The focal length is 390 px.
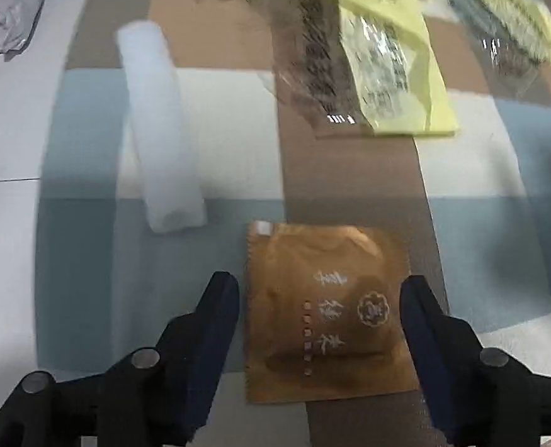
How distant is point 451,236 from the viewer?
0.151m

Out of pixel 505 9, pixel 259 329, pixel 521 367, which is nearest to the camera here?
pixel 521 367

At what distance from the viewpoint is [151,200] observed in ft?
0.415

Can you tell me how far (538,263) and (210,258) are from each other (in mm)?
147

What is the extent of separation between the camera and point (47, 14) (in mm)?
660

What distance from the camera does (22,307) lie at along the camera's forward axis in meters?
0.483

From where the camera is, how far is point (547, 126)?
0.186 meters

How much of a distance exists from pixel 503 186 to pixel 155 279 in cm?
15.9

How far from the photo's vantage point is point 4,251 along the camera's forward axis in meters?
0.502

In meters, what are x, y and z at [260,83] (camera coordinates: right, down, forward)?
(-0.007, -0.060, 0.160)

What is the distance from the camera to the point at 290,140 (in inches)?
6.03

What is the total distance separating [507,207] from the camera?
0.160 m

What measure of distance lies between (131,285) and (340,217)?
0.080 meters

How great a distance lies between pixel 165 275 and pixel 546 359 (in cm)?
16.5

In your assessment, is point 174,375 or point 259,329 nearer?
point 174,375

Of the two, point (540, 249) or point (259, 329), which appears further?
point (540, 249)

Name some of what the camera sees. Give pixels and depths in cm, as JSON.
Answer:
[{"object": "long frosted white plastic tube", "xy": [159, 132], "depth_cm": 13.6}, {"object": "pale flower stamp", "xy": [327, 314], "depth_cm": 12.5}]

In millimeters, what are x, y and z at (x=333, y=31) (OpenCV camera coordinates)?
(25, -85, 156)
